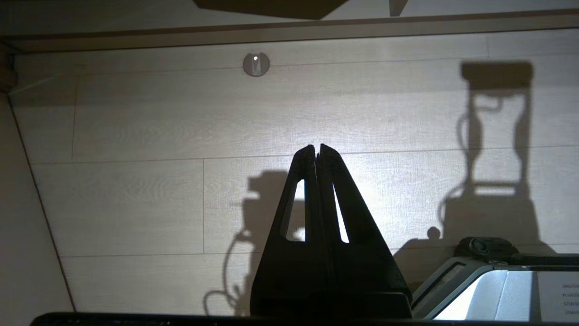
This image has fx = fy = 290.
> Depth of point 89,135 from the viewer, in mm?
634 mm
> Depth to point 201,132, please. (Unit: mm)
625 mm
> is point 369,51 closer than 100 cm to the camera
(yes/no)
Yes
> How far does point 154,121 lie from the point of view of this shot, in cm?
63.2 cm
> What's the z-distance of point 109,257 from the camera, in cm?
60.8 cm
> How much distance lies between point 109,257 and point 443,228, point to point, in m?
0.686 m
